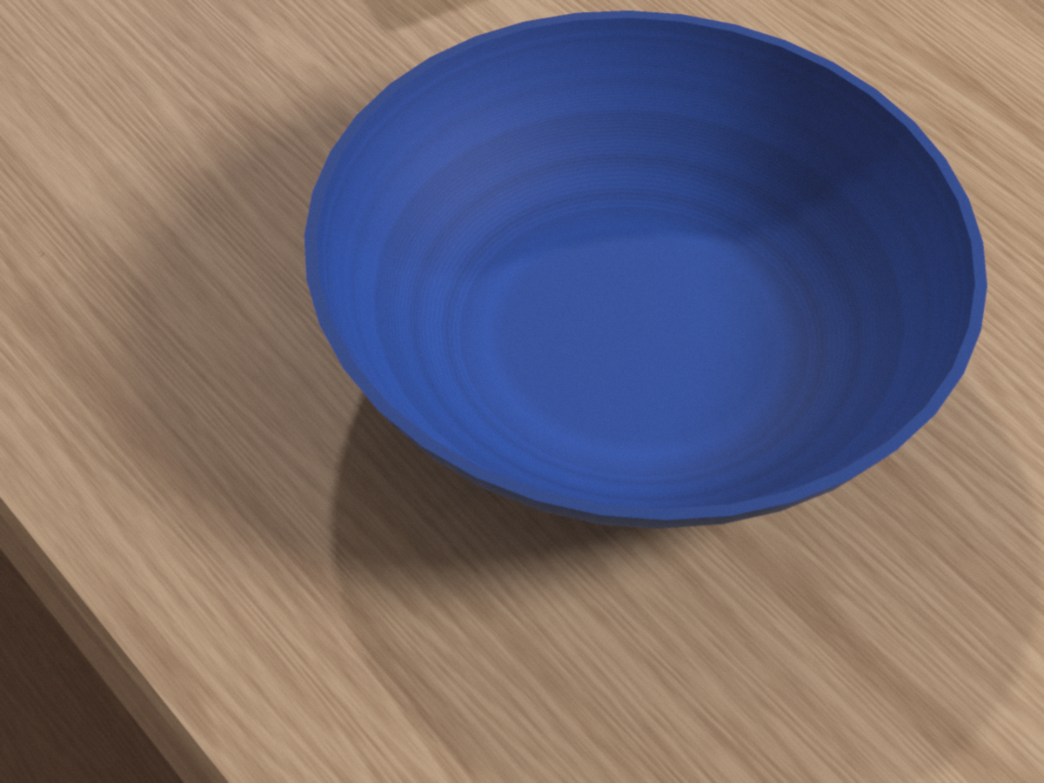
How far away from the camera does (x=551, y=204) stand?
1.775 feet

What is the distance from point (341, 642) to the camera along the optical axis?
462mm

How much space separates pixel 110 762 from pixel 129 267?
75.1 centimetres

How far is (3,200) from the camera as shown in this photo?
1.787 ft

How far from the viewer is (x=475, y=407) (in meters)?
0.497

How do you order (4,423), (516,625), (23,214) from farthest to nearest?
(23,214) > (4,423) > (516,625)

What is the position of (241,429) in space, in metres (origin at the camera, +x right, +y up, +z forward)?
(-0.070, -0.009, 0.499)

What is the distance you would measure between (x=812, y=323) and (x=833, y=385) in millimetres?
24

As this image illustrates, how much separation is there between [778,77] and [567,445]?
12.0 centimetres

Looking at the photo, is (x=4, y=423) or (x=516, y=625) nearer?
(x=516, y=625)

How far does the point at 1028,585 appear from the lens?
47.8 cm

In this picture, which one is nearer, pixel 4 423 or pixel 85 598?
pixel 85 598

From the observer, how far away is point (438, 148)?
52.9 cm

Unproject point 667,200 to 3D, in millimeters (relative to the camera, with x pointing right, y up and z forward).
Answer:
(40, 52, 544)

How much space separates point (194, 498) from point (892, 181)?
0.197 m

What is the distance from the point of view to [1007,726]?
0.454m

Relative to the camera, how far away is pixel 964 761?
448mm

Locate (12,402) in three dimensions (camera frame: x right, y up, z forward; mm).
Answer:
(-128, -3, 502)

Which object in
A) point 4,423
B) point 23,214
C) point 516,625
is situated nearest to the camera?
point 516,625

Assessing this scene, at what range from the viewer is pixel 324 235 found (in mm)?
489

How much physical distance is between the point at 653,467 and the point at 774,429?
33 millimetres

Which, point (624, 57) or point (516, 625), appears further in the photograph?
point (624, 57)
